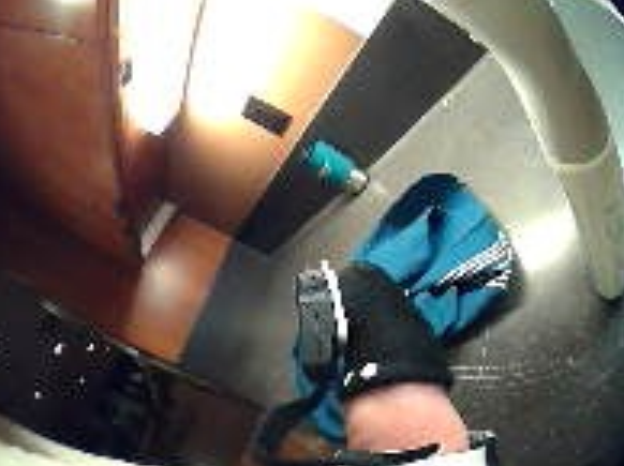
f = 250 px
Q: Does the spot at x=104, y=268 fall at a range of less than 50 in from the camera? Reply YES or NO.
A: YES
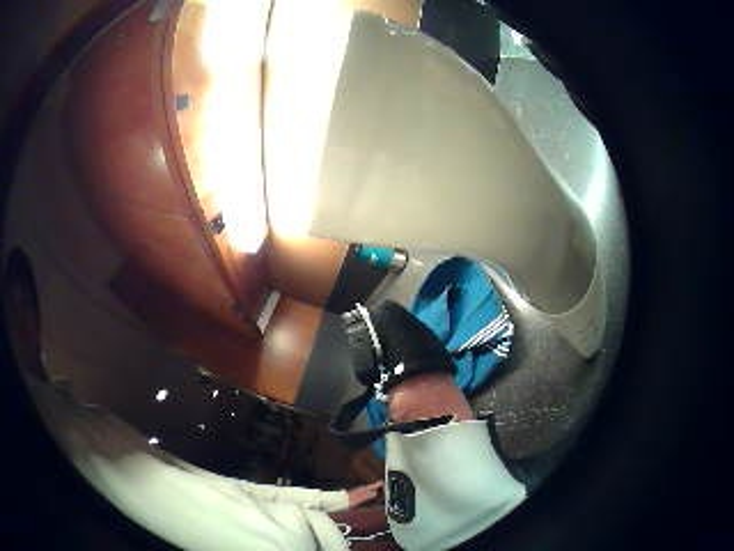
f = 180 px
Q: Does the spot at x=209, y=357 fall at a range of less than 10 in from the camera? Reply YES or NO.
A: NO
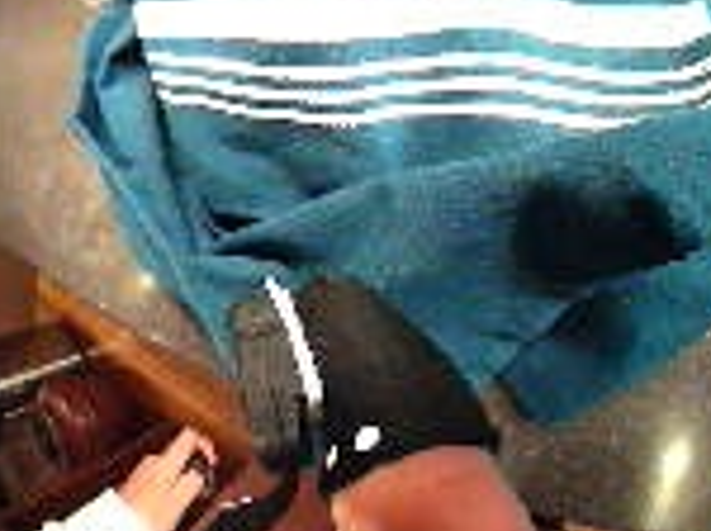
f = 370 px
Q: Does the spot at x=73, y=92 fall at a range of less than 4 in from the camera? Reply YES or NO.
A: NO
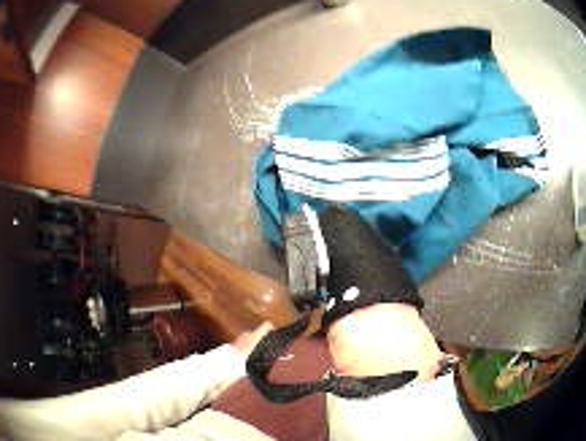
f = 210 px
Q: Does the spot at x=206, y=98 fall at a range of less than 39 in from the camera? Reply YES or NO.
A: YES
